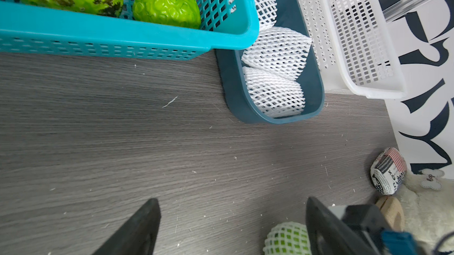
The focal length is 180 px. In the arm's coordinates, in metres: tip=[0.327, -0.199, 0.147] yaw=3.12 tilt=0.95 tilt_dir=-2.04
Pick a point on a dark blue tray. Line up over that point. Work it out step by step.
Dark blue tray: pixel (231, 86)
Spot straight below the gripper: (169, 192)
Gap right in the picture ~ 0.057 m
Gap up in the picture ~ 0.119 m
Picture right, in the arm's axes = (cos(yaw), sin(yaw)) = (cos(3.12), sin(3.12)) = (-1.000, 0.022)
Picture up, in the arm's axes = (-sin(yaw), cos(yaw)) = (-0.022, -1.000)
Move = gap right * picture right + gap up * picture up = 0.057 * (-1.000, 0.022) + 0.119 * (-0.022, -1.000) = (-0.060, -0.118) m
Goal = tip + move = (0.327, -0.199) + (-0.060, -0.118) = (0.267, -0.317) m
Distance to move = sqrt((-0.060)**2 + (-0.118)**2) = 0.132 m
Lined up before the move (within 0.02 m)? 0.132 >= 0.02, so no
